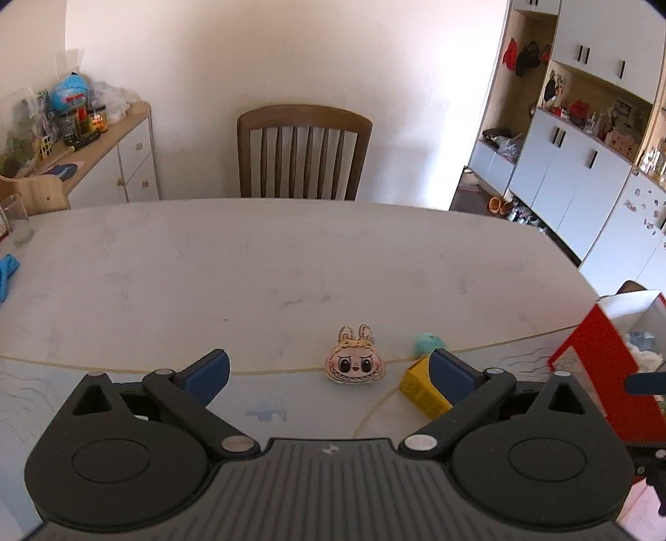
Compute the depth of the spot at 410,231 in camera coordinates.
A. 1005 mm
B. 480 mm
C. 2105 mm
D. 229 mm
B. 480 mm
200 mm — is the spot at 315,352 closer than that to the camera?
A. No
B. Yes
A. No
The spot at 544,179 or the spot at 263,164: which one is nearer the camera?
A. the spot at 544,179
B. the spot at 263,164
B. the spot at 263,164
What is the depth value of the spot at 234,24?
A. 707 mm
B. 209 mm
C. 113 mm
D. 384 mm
A. 707 mm
